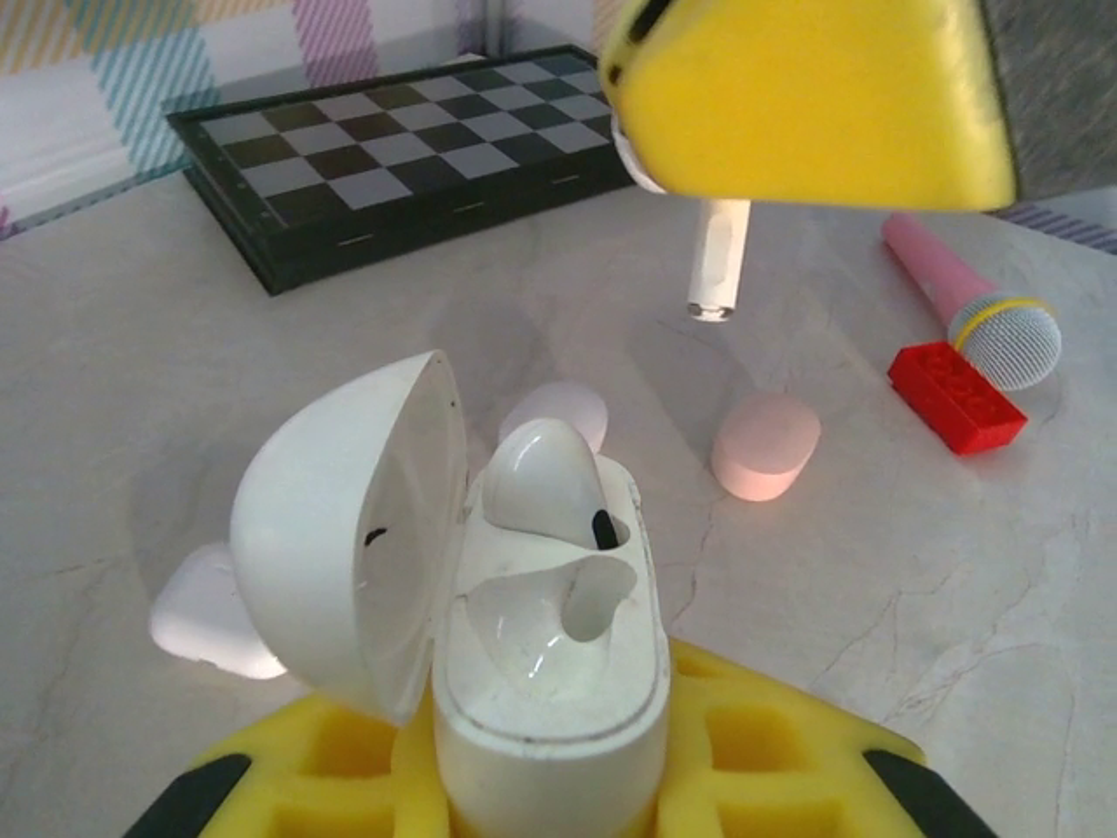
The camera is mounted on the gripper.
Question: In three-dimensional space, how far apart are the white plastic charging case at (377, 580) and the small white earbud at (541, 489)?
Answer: 2.2 cm

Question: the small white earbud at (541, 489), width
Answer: 1.3 cm

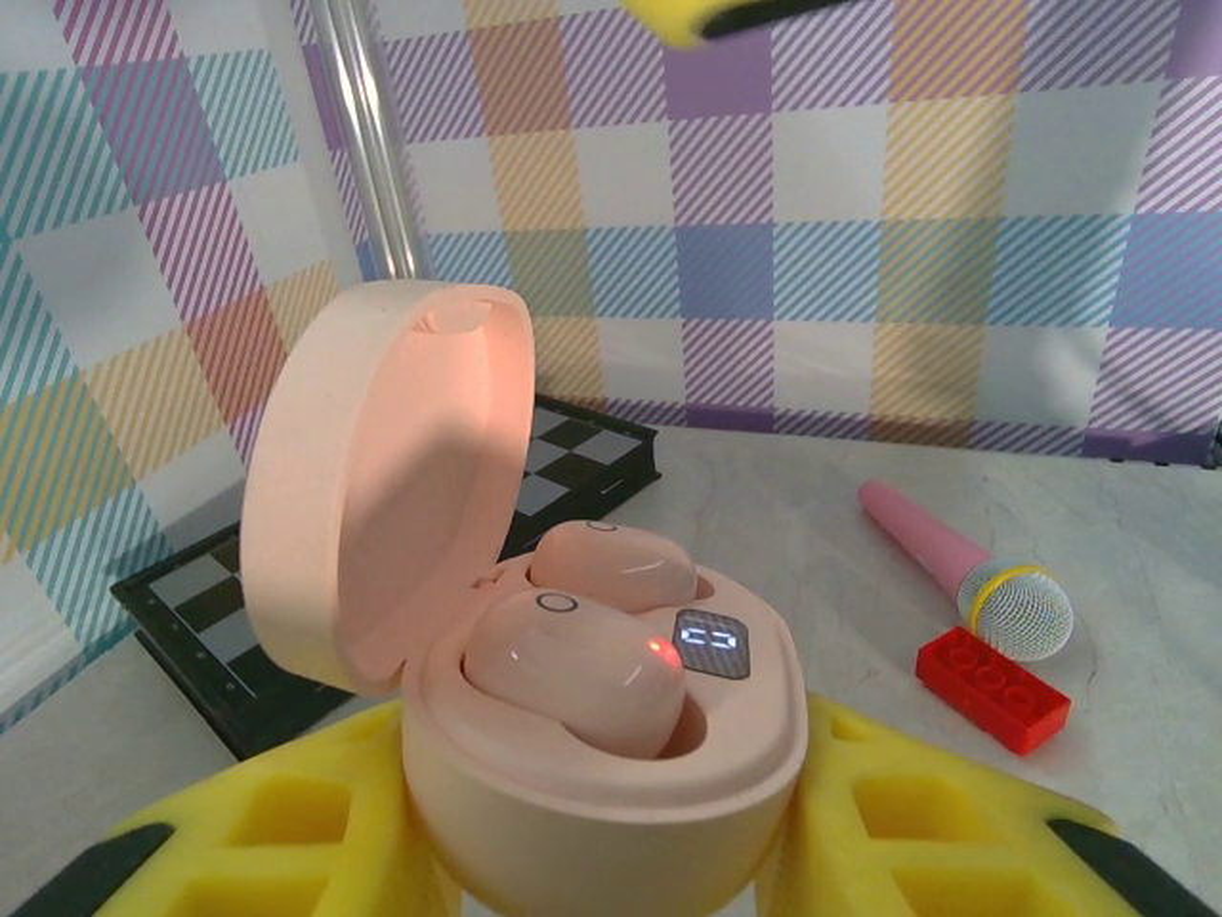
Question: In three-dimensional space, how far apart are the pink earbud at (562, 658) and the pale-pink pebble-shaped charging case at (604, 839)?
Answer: 1.5 cm

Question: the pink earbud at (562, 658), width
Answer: 1.1 cm

